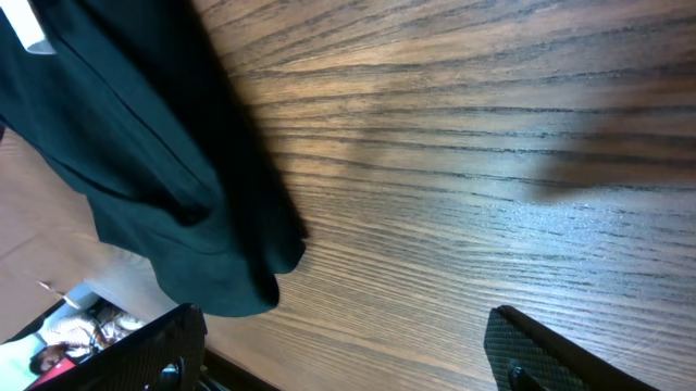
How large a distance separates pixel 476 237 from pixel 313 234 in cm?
8.3

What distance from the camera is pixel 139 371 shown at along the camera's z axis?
6.6 cm

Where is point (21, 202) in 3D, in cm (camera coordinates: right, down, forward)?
(-58.0, 1.5, 62.6)

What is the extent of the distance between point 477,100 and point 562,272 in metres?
0.064

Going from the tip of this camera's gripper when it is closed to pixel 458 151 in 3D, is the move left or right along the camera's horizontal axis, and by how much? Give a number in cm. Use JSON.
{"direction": "right", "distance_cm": 3.5}

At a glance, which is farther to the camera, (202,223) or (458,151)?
(202,223)

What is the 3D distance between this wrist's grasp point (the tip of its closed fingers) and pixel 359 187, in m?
0.060

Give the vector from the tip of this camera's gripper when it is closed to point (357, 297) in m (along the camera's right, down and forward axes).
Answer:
(0.007, 0.022, 0.099)

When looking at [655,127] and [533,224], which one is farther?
[533,224]

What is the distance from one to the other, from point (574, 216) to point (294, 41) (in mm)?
102

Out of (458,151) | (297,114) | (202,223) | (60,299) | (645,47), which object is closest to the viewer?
(645,47)

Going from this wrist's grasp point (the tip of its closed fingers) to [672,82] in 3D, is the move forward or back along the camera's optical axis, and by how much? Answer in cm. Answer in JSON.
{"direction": "back", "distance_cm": 2.2}

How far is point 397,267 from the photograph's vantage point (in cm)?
15.9

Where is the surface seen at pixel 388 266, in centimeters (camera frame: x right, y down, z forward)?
(2.0, 3.3, 16.2)

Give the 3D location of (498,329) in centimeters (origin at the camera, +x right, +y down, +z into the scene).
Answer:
(3.9, 3.4, 8.8)

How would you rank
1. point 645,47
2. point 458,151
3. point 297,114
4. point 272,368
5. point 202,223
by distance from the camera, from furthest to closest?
point 272,368 > point 202,223 > point 297,114 > point 458,151 > point 645,47

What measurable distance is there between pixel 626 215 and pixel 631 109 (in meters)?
0.031

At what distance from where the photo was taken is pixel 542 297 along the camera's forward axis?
0.125 m

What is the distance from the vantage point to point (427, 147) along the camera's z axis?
11.3 cm

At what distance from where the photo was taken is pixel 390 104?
0.366 feet

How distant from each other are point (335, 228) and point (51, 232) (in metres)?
0.727

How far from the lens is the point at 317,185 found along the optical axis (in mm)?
154

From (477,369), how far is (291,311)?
5.19 inches

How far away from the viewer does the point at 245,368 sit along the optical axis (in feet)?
1.492

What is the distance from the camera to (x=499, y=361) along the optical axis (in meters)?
0.087

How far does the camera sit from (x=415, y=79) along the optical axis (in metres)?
0.102
